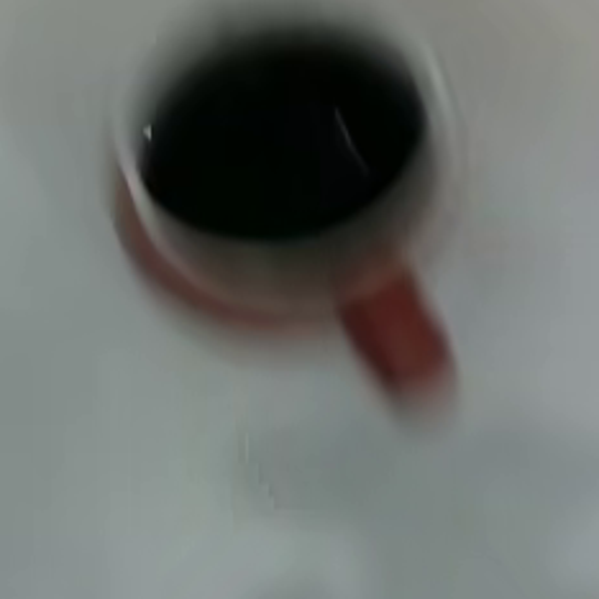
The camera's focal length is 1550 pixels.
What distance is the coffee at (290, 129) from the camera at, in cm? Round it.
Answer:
In this image, the depth of the coffee at (290, 129) is roughly 44 cm.
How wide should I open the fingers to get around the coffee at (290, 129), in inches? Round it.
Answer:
In reality, the coffee at (290, 129) is 3 in wide.
